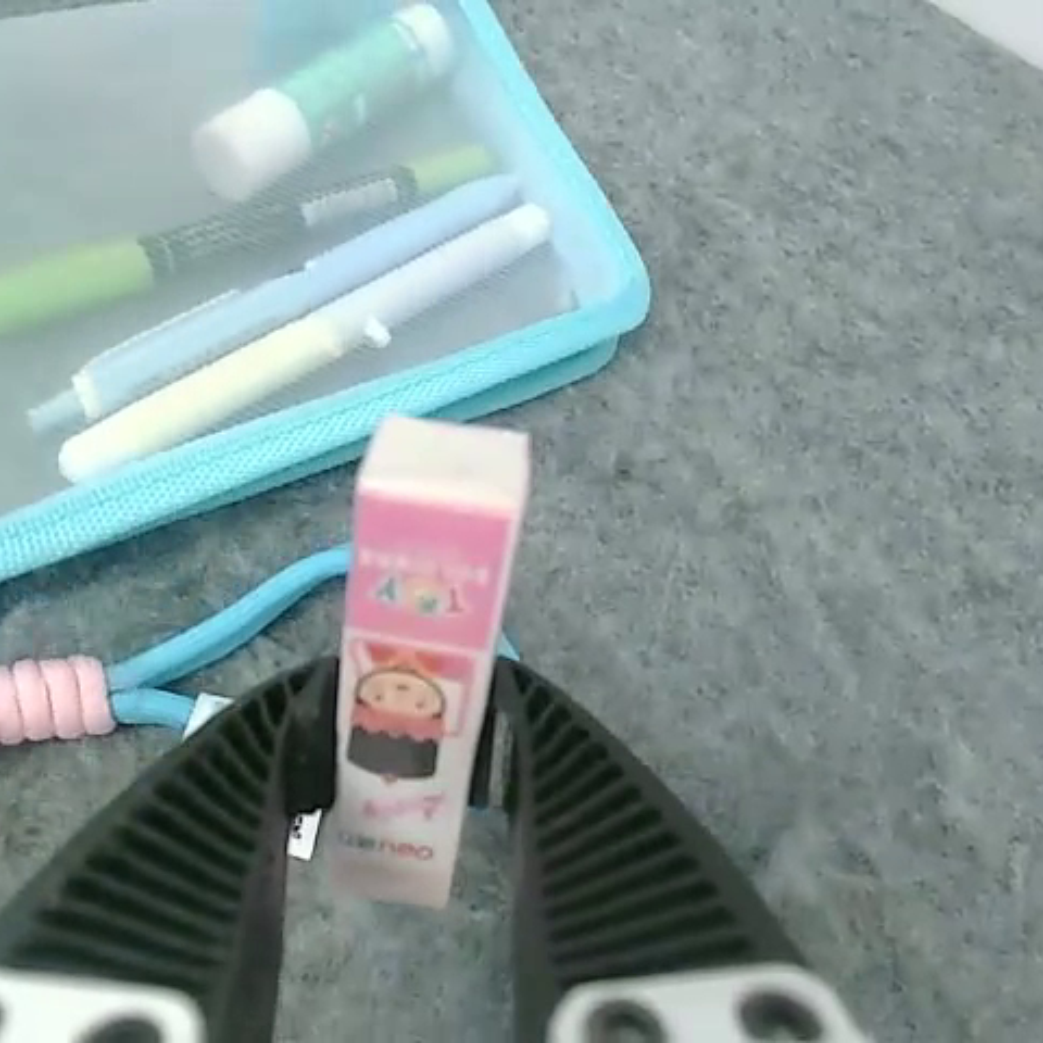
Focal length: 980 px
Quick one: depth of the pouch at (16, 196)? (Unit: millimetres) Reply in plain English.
In this image, the depth of the pouch at (16, 196) is roughly 231 mm.

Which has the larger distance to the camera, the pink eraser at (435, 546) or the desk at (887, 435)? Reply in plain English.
Of the pair the pink eraser at (435, 546) and the desk at (887, 435), the one farther out is the desk.

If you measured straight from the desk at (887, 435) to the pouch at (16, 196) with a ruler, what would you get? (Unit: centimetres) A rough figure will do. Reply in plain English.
From the desk at (887, 435) to the pouch at (16, 196) it is 23 cm.

